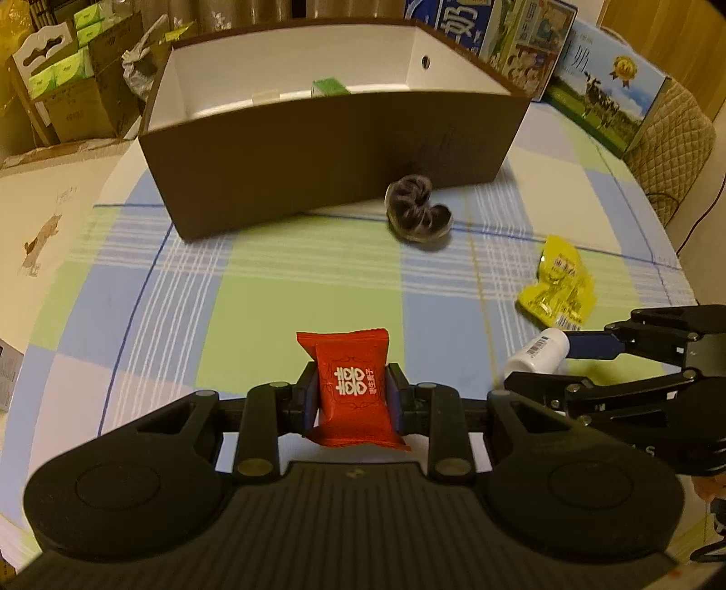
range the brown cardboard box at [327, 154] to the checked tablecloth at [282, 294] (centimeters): 11.7
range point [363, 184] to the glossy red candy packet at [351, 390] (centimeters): 21.3
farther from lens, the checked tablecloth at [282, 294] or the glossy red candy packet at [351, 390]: checked tablecloth
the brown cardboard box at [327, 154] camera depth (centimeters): 25.5
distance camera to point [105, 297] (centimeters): 24.1
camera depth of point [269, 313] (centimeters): 25.1
